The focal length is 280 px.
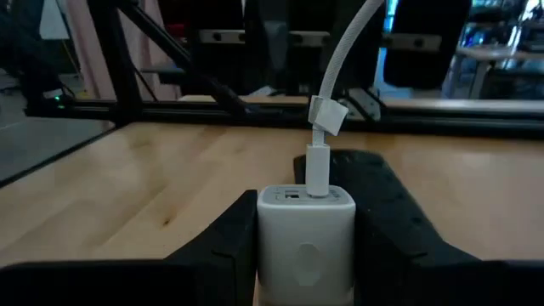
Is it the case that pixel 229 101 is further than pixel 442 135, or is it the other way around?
pixel 229 101

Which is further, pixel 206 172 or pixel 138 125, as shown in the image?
pixel 138 125

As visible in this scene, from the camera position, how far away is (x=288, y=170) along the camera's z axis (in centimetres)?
34.2

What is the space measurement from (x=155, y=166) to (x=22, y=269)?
362mm

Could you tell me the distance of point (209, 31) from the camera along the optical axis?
208 millimetres

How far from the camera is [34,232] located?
263 mm

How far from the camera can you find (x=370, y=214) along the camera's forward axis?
0.081 meters

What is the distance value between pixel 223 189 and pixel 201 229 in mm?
66

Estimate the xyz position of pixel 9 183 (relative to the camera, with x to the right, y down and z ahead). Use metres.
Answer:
(-0.340, 0.036, 0.352)

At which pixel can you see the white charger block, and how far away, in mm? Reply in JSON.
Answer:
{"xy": [307, 225], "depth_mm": 83}

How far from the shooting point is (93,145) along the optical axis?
45.1cm

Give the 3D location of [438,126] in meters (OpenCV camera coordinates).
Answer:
(0.242, -0.042, 0.408)

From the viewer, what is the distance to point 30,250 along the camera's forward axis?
24.1 cm

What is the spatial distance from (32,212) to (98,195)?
6.2cm

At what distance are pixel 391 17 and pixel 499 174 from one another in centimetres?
23.7

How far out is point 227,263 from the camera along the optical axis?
0.055 metres

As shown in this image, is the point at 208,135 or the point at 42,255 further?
the point at 208,135

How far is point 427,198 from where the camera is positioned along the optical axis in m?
0.274
